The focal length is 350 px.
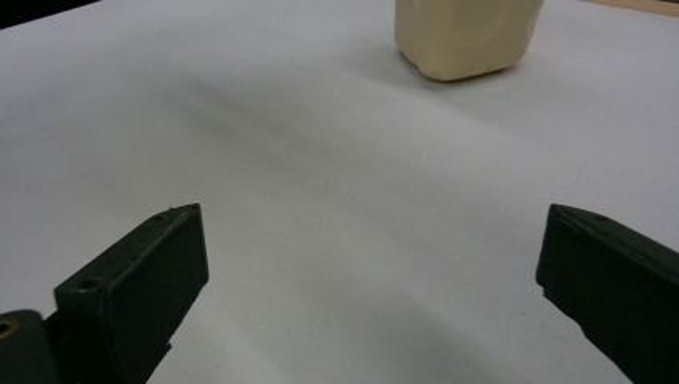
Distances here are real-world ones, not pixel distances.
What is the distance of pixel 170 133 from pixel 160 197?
2.46 inches

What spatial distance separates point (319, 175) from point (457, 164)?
0.256 feet

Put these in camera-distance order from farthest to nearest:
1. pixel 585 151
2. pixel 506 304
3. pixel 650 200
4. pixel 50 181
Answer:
1. pixel 50 181
2. pixel 585 151
3. pixel 650 200
4. pixel 506 304

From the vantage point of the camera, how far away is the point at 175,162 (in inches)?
8.64

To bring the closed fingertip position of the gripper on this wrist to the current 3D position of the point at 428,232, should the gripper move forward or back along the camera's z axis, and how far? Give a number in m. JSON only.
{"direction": "forward", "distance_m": 0.054}

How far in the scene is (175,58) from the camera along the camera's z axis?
1.067 ft

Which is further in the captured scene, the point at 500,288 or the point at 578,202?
the point at 578,202

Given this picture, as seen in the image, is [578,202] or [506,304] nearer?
[506,304]

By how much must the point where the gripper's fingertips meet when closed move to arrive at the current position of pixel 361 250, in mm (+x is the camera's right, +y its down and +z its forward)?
(2, 21, 50)

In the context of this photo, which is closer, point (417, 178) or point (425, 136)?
point (417, 178)

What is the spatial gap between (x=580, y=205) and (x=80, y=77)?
15.65 inches

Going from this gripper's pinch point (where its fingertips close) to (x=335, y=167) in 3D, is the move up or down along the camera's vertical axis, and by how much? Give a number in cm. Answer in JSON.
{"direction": "up", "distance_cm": 2.1}

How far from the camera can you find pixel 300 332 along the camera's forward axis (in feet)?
0.46

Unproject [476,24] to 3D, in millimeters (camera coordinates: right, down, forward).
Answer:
(87, -106, 219)

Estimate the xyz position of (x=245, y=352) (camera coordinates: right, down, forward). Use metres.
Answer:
(-0.036, 0.063, 0.135)

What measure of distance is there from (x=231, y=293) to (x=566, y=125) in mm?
211

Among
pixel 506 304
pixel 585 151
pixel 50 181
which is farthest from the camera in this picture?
pixel 50 181

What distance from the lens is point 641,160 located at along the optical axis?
0.18 metres

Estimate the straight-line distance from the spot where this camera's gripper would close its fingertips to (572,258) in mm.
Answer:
56

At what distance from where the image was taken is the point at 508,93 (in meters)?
0.24

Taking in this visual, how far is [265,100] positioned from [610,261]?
234 mm

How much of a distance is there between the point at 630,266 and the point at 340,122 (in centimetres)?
18.4

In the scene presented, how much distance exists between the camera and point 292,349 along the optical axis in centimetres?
13.4

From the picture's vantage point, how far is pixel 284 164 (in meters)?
0.21

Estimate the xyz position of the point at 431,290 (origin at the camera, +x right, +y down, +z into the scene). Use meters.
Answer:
(0.039, 0.042, 0.146)

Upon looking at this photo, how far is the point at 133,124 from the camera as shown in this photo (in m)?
0.25

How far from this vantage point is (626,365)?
7.0 cm
